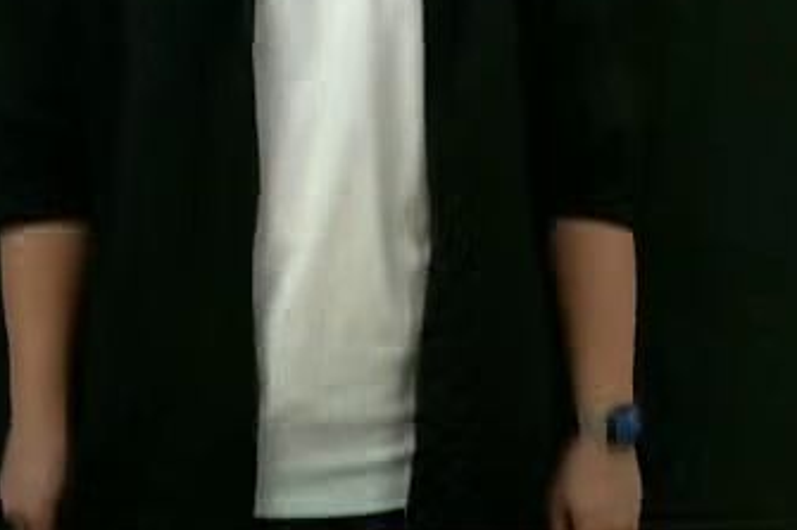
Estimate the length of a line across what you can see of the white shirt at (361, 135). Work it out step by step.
Real size ≈ 11.7 cm
Edge pixels: (260, 139), (422, 134)
Size in pixels = √((422 − 260)² + (139 − 134)²) = 162 px
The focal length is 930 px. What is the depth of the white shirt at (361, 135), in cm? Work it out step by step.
Depth = focal length × real size / size in pixels = 930 × 11.7 / 162 = 67.2 cm
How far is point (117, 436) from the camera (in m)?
0.704
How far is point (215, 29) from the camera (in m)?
0.640
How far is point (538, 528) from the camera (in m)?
0.774
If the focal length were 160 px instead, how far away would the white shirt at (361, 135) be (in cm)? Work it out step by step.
Depth = focal length × real size / size in pixels = 160 × 11.7 / 162 = 11.6 cm
